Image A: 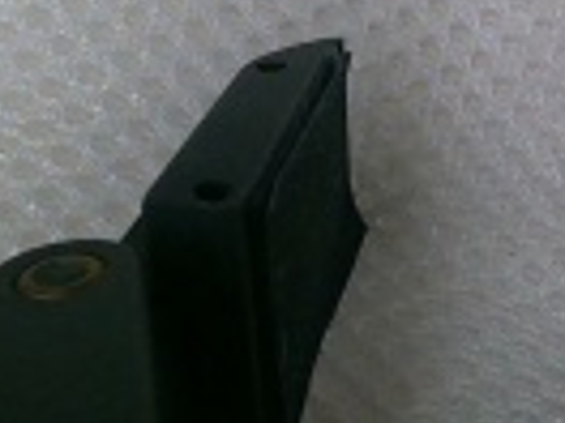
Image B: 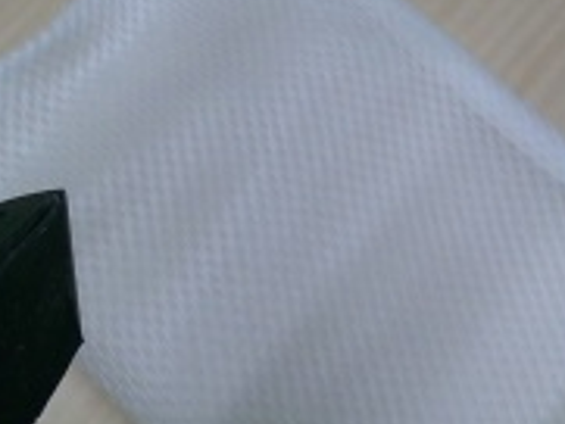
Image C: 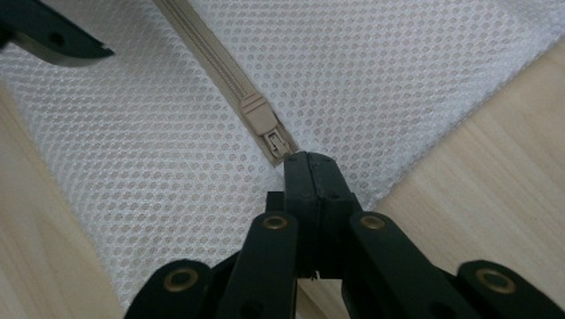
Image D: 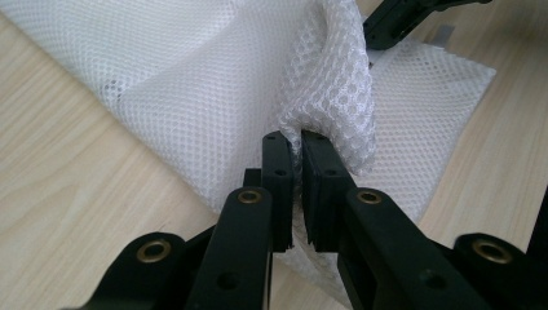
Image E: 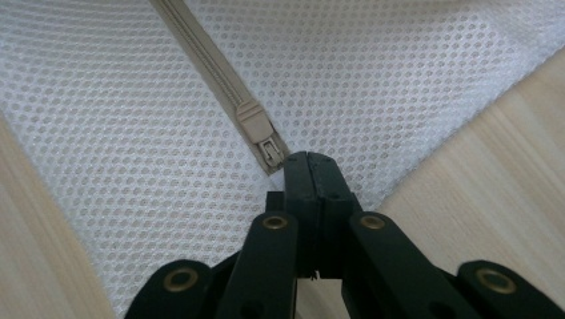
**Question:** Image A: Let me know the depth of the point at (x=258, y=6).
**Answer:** 4.7 in or so.

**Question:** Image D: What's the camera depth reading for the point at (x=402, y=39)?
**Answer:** I'd say 8.0 in.

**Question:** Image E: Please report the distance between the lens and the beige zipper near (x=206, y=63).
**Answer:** It's roughly 4.9 in from the lens.

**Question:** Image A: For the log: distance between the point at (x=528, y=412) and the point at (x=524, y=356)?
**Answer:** Best guess: 0.2 in.

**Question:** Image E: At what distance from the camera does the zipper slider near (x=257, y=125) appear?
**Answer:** Estimated at 4.2 in.

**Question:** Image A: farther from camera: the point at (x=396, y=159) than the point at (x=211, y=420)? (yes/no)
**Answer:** yes

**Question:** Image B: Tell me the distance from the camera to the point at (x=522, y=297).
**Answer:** About 7.8 in.

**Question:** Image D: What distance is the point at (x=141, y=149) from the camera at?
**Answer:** 6.9 in from the camera.

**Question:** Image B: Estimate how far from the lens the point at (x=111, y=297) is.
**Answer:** I'd say 7.9 in.

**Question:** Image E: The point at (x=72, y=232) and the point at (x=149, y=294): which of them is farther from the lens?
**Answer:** The point at (x=72, y=232), it's more distant.

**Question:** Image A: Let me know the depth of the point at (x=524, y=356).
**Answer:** Depth: 4.0 in.

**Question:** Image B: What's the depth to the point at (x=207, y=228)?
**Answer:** About 8.2 in from the camera.

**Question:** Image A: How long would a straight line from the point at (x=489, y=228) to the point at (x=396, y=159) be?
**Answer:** Estimated: 0.5 in.

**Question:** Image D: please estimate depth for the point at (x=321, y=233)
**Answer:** 3.3 in, roughly.

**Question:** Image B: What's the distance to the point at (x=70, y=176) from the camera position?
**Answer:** I'd say 8.5 in.

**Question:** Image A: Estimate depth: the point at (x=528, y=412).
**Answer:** Depth: 3.9 in.

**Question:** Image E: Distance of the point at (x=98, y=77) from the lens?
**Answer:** Close to 4.4 in.

